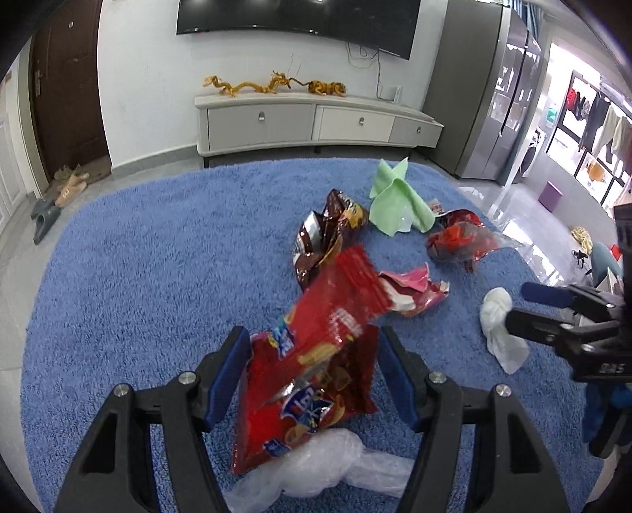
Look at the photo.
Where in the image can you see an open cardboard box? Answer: No open cardboard box visible
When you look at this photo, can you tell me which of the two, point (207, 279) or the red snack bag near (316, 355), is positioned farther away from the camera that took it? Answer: Point (207, 279)
